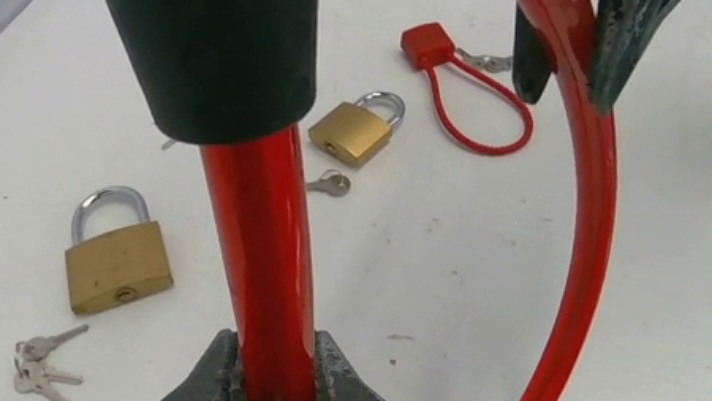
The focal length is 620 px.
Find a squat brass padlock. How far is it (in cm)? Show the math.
Pixel: (117, 268)
Edges: (65, 259), (160, 235)
Apparent size = √((160 − 65)² + (259 − 235)²) = 98 px
Actual size ≈ 6.5 cm
Depth = focal length × actual size ÷ apparent size = 620 × 6.5 ÷ 98 = 41.1 cm
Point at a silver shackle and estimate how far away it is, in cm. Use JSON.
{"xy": [125, 194], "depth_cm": 45.4}
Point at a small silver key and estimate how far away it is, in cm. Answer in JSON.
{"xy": [333, 184], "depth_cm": 43.7}
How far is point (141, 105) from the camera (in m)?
0.518
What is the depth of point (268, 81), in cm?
7.3
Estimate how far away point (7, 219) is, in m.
0.464
